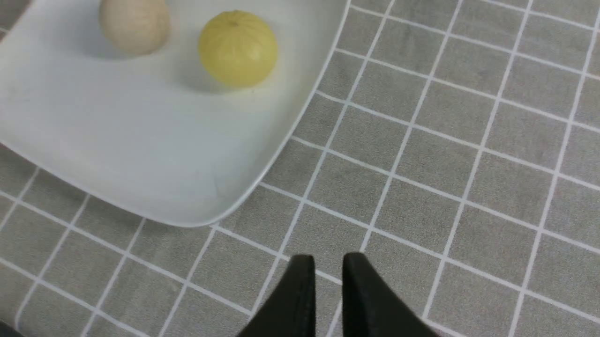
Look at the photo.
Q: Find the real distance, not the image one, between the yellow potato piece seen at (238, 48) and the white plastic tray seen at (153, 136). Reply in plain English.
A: Estimated: 0.09 meters.
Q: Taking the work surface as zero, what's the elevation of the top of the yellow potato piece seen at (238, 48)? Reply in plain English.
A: Its top is 0.05 meters up.
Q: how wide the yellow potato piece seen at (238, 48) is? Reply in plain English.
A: The yellow potato piece seen at (238, 48): about 0.05 meters.
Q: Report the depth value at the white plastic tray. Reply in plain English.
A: 0.31 meters or so.
